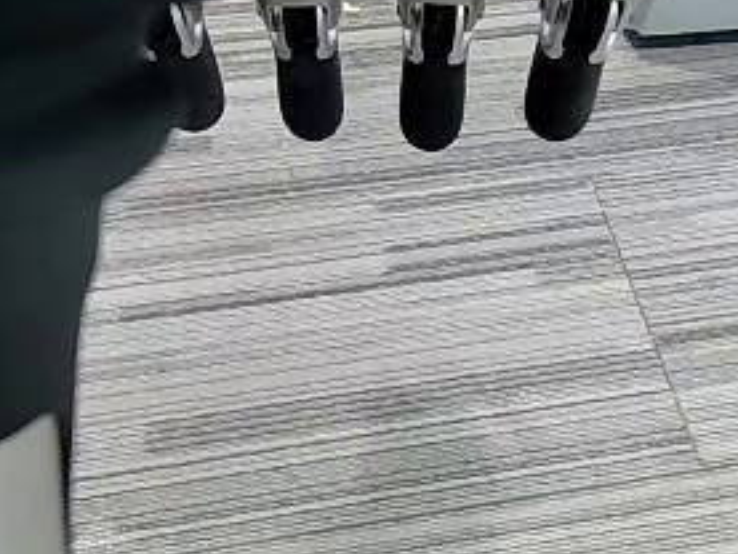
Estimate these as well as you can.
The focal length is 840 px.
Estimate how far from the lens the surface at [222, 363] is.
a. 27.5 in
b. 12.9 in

a

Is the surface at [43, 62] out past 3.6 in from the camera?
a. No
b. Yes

a

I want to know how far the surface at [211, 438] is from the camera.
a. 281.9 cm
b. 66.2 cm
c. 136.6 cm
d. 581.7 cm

b

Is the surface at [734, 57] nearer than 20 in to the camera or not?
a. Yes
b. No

b

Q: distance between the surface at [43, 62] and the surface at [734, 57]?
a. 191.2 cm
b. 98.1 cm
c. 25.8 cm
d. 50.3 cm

b

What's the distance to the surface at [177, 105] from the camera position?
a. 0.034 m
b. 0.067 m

b

